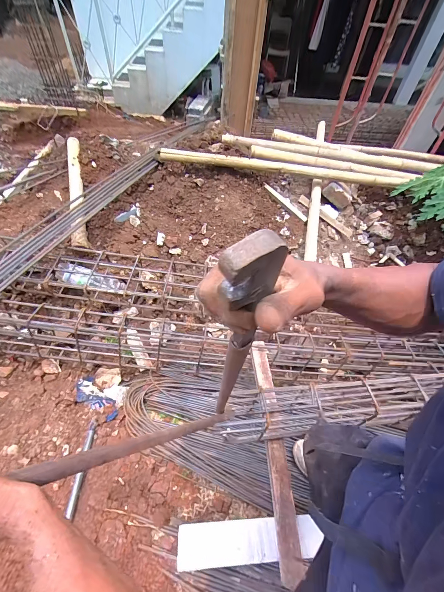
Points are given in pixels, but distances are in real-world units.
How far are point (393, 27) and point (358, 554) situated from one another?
9.261ft

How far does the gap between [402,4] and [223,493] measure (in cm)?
295.0

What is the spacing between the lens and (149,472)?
1.03 meters

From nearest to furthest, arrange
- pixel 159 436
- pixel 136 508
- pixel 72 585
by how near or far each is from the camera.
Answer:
pixel 72 585 → pixel 159 436 → pixel 136 508

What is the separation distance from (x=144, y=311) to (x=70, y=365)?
394 millimetres

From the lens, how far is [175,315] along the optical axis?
4.536 feet

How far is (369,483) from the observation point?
1.420ft

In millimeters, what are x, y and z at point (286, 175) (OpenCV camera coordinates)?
(378, -712, 1620)

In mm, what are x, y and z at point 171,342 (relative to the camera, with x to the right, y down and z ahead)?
(-216, 202, 1182)

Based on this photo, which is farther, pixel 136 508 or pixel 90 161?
pixel 90 161

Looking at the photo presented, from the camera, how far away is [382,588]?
31.3cm

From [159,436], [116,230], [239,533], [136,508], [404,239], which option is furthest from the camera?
[404,239]

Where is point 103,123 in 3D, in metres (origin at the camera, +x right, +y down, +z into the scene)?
(-0.981, -1.437, 2.279)

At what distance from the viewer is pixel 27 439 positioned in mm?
1001

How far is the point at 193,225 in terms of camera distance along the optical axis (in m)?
1.51

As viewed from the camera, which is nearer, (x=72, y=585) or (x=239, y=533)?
(x=72, y=585)

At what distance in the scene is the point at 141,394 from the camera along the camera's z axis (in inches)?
46.16

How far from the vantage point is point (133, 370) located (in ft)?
4.22

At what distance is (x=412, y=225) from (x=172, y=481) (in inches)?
72.47

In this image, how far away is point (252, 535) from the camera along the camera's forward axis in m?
0.80

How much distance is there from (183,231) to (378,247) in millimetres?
1158

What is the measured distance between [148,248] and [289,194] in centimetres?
87.7

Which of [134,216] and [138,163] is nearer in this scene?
[134,216]
